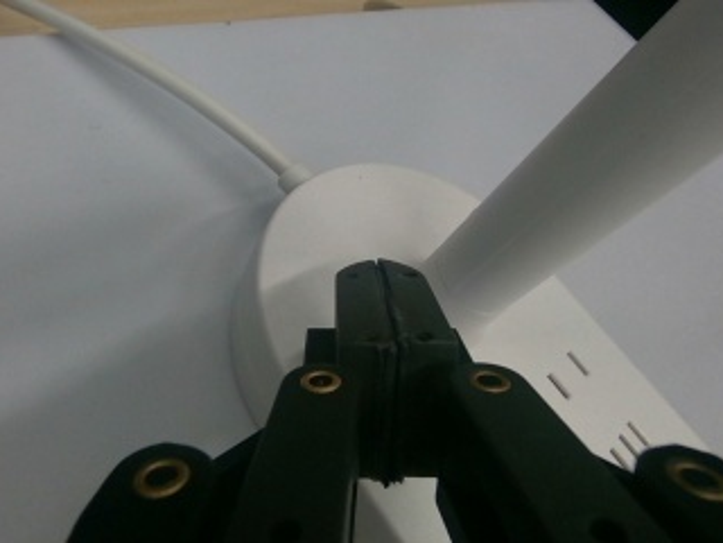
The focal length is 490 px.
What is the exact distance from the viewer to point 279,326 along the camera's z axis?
0.11 meters

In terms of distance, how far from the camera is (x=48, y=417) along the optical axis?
105mm

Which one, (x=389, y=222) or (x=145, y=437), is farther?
(x=389, y=222)

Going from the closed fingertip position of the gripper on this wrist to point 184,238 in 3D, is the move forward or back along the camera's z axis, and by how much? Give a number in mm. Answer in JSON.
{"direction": "forward", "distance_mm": 31}

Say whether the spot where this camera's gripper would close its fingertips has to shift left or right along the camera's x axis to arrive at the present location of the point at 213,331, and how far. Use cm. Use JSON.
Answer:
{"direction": "left", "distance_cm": 4.3}

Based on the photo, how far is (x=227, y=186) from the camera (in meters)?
0.16

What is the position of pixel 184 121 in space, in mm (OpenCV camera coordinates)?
(-62, -53, 168)

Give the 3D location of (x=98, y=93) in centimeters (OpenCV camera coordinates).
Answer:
(-8.9, -6.0, 15.9)

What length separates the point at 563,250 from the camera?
0.10m

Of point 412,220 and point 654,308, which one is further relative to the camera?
point 654,308

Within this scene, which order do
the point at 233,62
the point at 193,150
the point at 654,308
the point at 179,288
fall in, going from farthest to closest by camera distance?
the point at 654,308
the point at 233,62
the point at 193,150
the point at 179,288

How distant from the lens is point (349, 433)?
6.1 cm

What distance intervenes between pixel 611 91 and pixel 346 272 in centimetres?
6.3

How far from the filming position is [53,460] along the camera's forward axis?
10.1cm

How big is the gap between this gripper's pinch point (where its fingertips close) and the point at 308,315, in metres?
0.01

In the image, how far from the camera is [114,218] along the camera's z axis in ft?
0.45

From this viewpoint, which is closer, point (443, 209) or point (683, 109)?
point (683, 109)

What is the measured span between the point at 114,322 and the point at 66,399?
0.86 inches

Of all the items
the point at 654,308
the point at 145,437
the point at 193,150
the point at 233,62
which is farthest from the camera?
the point at 654,308

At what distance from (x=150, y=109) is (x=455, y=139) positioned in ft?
0.46

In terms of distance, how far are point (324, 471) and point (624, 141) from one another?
68mm

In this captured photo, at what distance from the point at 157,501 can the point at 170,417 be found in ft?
0.23

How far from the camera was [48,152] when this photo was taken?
0.14 meters

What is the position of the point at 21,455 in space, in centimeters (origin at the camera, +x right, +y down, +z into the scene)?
(-7.3, 3.9, 9.9)

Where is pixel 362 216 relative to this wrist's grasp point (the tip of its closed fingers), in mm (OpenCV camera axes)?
(-2, -23, 24)

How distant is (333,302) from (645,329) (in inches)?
6.69

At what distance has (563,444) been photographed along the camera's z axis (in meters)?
0.06
